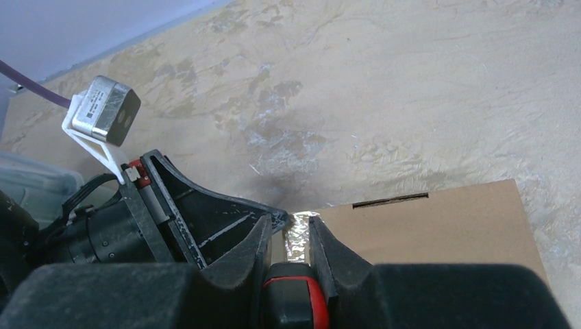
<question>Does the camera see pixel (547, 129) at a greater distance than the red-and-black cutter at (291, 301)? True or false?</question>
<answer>True</answer>
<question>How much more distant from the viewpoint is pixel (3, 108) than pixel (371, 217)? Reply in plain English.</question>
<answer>Roughly 37.1 cm farther from the camera.</answer>
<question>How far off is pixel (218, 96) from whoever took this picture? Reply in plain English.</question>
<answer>Close to 40.9 cm.</answer>
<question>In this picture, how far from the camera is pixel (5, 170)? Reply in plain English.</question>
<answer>About 24.8 cm from the camera.</answer>
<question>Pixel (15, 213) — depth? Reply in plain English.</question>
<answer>17.8 cm, roughly.</answer>
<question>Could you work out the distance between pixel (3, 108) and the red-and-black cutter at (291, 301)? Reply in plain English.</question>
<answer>About 81.8 cm.</answer>
